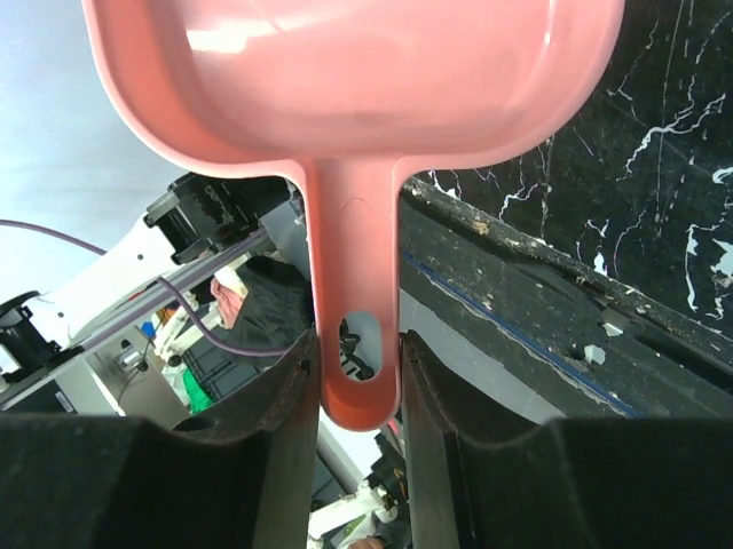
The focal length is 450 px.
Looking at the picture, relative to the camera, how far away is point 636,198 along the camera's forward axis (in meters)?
0.18

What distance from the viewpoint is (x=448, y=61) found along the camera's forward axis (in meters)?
0.13

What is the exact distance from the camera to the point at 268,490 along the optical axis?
0.06 metres

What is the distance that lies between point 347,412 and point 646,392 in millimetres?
200

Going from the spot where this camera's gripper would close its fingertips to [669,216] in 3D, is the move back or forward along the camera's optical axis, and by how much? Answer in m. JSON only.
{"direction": "forward", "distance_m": 0.024}

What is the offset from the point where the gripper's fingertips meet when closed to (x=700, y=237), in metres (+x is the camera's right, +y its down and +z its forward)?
(0.127, -0.036, 0.018)

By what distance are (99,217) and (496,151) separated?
2.474 feet

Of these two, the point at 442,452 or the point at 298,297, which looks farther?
the point at 298,297

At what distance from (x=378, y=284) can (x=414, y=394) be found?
0.133 feet

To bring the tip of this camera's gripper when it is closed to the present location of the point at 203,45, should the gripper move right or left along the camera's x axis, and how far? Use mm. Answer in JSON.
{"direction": "left", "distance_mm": 47}

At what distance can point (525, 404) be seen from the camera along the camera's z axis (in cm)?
37.7

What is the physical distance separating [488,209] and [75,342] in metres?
0.49

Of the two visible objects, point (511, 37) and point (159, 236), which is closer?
point (511, 37)

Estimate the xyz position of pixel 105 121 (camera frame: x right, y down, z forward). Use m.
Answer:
(-0.380, -0.229, 0.647)

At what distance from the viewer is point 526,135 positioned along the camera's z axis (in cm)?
11.5

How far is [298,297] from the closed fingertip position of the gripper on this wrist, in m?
0.61

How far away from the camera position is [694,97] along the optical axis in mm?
142

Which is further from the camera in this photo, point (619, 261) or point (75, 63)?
point (75, 63)

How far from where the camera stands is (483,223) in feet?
0.99

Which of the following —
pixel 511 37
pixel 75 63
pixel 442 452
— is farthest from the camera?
pixel 75 63

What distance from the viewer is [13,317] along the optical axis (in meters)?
0.48

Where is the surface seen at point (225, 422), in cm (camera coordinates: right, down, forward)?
(-2.3, 2.3, 7.2)

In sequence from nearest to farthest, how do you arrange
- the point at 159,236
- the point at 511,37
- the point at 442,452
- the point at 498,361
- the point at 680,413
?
1. the point at 442,452
2. the point at 511,37
3. the point at 680,413
4. the point at 498,361
5. the point at 159,236

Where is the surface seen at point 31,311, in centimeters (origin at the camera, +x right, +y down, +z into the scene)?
(-37.0, 3.6, 48.9)

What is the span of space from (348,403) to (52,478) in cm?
10.4

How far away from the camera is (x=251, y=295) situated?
0.80m

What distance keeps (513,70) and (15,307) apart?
564 mm
